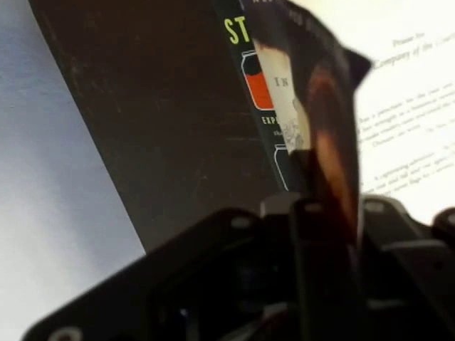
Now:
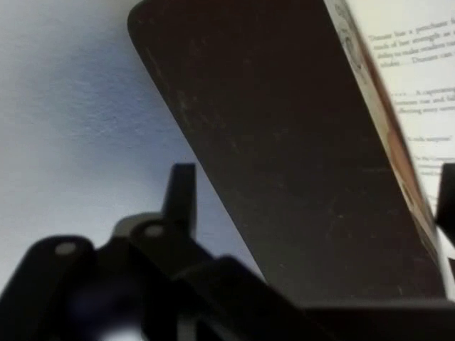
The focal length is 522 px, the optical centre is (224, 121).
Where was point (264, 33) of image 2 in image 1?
[154, 15]
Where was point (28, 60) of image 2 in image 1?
out of view
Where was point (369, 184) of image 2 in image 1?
[229, 150]
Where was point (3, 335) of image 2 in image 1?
on the gripper
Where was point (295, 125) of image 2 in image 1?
[173, 97]
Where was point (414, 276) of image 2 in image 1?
hidden
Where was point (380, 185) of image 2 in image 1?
[238, 152]
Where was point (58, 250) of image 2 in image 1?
on the gripper
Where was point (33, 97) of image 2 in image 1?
out of view
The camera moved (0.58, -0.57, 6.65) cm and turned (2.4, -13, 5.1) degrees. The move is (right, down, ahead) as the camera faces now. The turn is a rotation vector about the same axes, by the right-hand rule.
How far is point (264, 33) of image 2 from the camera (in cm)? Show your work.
Match in image 1: (154, 15)
Lens distortion: small
With the camera's turn undone = (154, 15) rotated by (-2.4, 13, -5.1) degrees = (265, 40)
Parallax in y = 40 - 33 = 7 px, too small to triangulate
Estimated depth ≈ 35.9 cm
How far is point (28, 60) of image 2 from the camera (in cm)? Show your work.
Match in image 1: out of view, so can't triangulate
Estimated depth ≈ 65.0 cm
